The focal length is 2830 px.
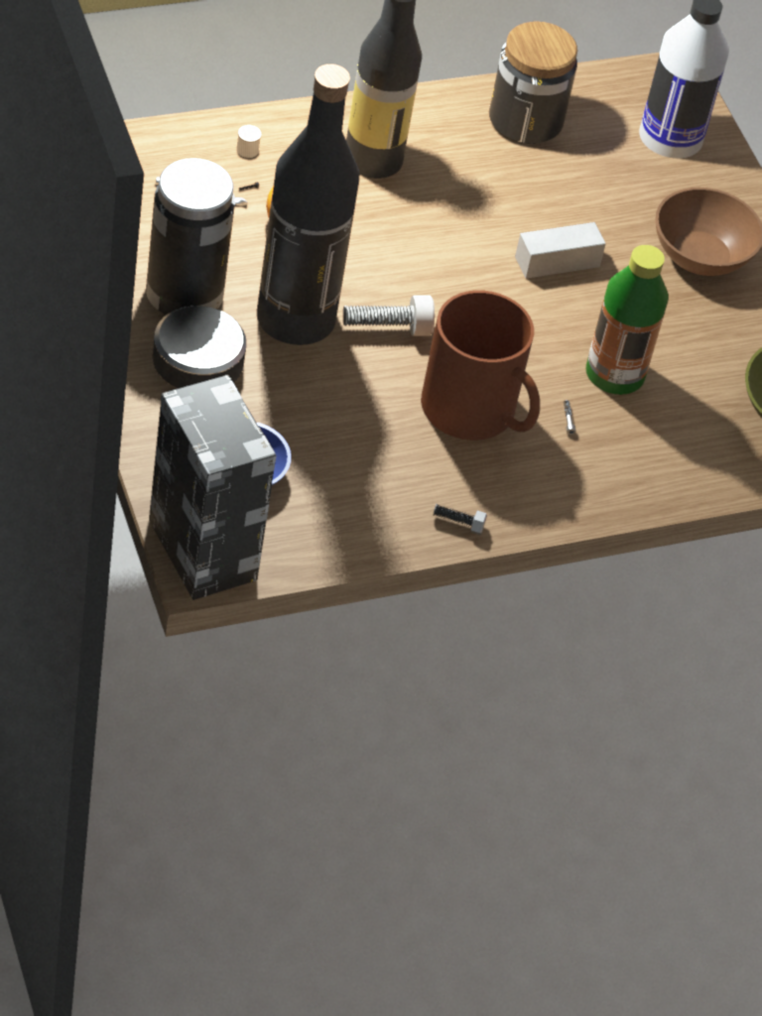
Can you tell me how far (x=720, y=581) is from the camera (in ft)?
11.50

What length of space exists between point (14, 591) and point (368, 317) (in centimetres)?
42.4

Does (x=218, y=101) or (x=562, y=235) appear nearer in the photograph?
(x=562, y=235)

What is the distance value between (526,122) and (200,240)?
437 millimetres

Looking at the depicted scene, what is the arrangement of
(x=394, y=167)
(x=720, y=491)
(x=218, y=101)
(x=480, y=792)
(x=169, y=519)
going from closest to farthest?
(x=169, y=519) < (x=720, y=491) < (x=394, y=167) < (x=480, y=792) < (x=218, y=101)

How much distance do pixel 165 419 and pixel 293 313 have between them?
28.4cm

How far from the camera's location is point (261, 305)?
2641 millimetres

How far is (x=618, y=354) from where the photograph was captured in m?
2.62

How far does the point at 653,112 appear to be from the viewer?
285.5 centimetres

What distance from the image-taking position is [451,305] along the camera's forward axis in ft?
8.42

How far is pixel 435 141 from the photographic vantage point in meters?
2.85

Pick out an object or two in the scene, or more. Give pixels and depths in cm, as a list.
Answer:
- bottle (686, 82): 280.4 cm

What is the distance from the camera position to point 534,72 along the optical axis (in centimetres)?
279.2

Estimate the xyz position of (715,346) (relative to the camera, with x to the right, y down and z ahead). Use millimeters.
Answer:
(322, -155, 2717)

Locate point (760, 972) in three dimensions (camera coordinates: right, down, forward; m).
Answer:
(0.423, 0.518, 3.151)

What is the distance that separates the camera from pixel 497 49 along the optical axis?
409.6 cm

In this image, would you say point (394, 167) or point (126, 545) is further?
point (126, 545)

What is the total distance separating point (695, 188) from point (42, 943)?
1004 mm
